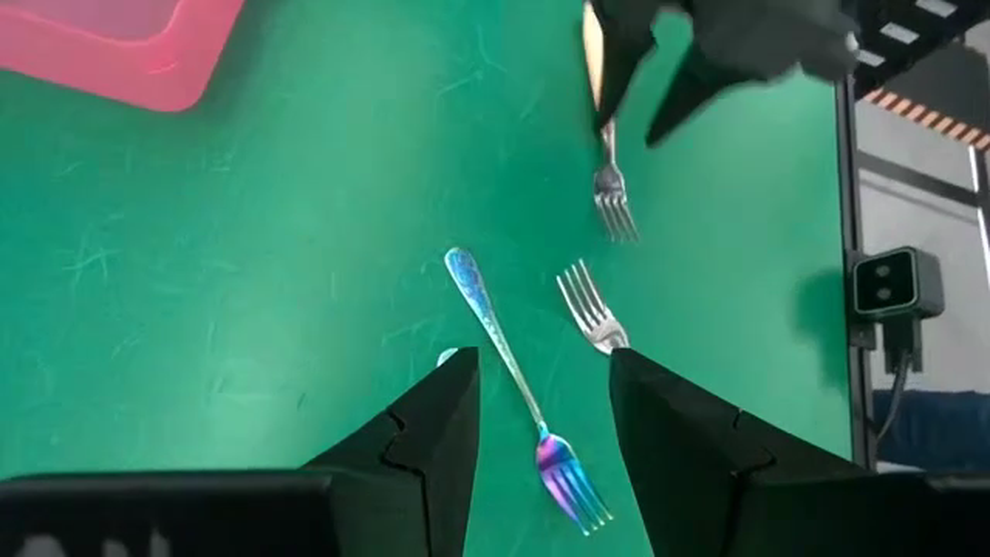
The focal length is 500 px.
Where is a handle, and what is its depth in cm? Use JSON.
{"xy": [461, 265], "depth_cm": 31.0}
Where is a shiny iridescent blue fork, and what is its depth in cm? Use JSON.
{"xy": [562, 472], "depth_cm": 28.5}
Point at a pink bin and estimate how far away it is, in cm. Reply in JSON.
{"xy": [126, 48], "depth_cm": 23.5}
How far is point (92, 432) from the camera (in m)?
0.240
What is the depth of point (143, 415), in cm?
24.7
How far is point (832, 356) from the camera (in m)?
0.366
